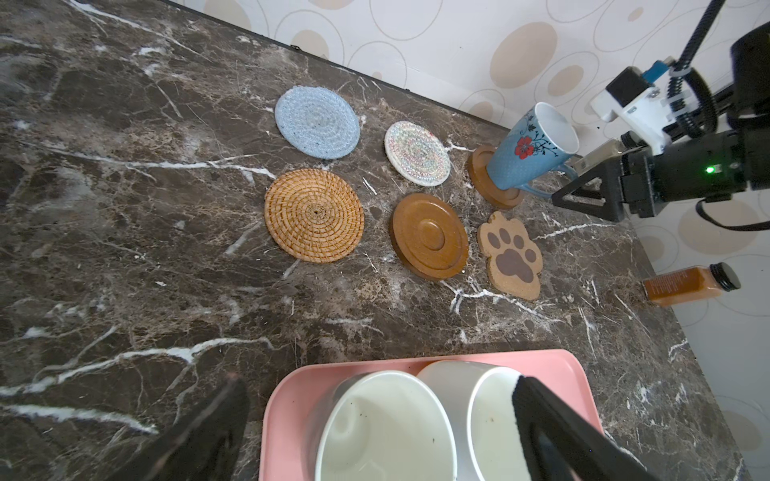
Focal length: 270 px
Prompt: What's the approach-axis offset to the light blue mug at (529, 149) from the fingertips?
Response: Something like 12.2 in.

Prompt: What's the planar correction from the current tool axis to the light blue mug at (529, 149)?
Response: The gripper should go 7.9 in right and 1.1 in up.

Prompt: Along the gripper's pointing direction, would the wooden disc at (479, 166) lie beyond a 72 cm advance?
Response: No.

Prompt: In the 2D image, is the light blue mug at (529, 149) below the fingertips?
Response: No.

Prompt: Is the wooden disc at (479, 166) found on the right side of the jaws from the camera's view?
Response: Yes.

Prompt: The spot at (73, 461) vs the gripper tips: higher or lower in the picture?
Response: In the picture, the spot at (73, 461) appears lower than the gripper tips.

